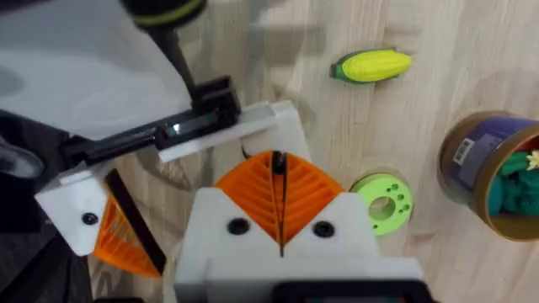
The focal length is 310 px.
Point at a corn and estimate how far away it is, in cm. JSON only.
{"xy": [371, 65], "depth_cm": 34.0}
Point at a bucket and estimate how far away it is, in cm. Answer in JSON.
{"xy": [487, 165], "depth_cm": 33.2}
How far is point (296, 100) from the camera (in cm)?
37.4
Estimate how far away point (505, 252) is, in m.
0.491
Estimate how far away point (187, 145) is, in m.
0.180
